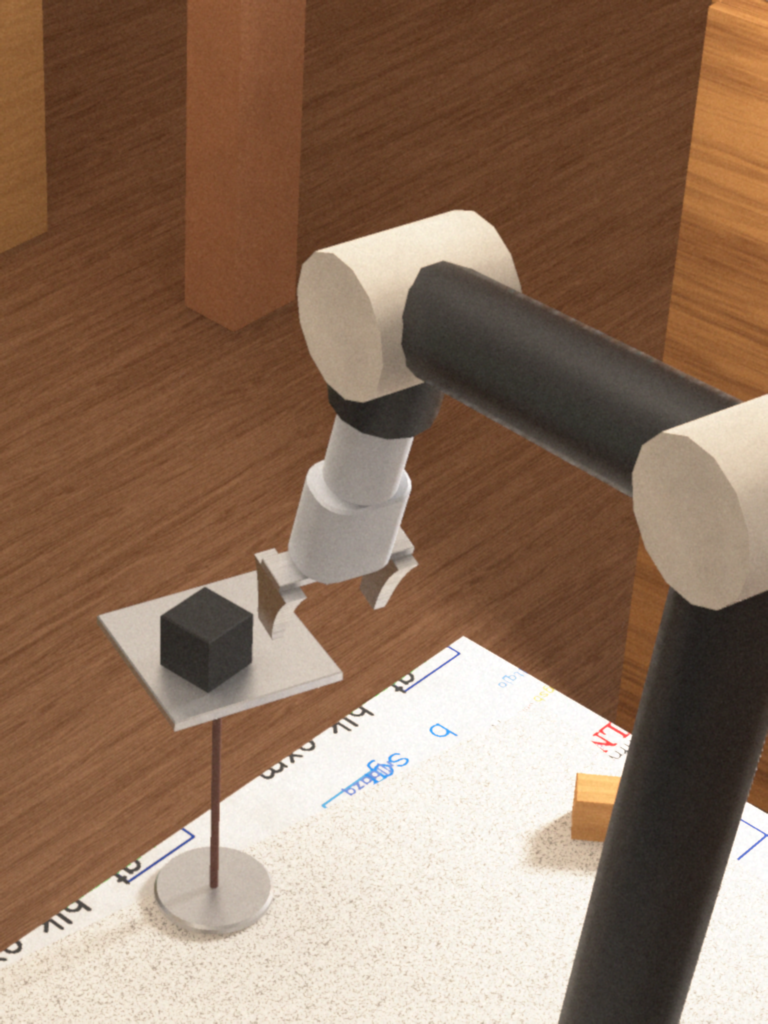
point 333,252 distance from lens	5 feet
camera range to point 158,534	11 feet
dist the cube at pixel 206,639 to point 158,534	5 feet
nearer of point 443,412 and the cube at pixel 206,639	The cube at pixel 206,639
